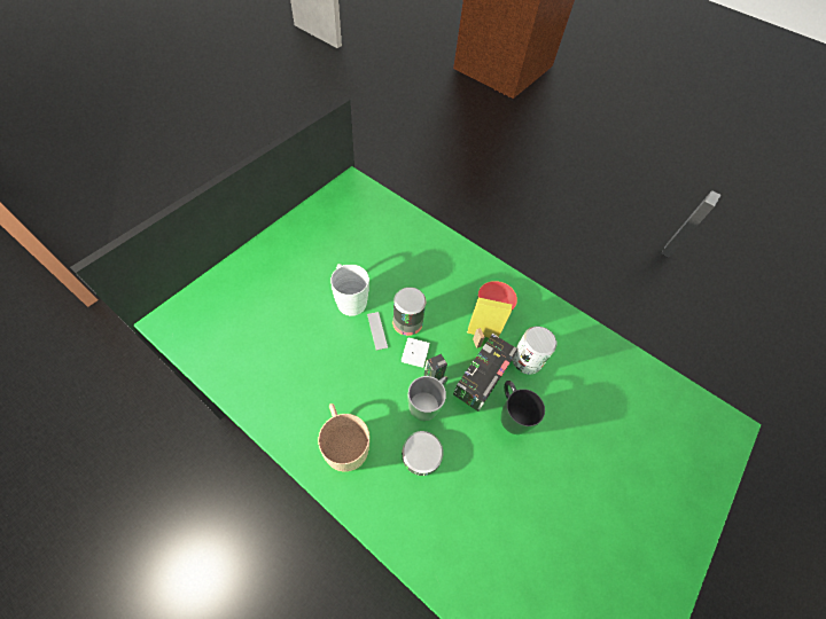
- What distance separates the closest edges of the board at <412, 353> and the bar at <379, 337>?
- approximately 41 mm
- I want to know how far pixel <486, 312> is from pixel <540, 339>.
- approximately 132 mm
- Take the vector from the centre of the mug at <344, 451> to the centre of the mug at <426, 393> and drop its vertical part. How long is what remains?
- approximately 191 mm
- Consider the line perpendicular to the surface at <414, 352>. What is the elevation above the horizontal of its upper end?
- approximately 90°
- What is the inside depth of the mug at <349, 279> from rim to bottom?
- approximately 102 mm
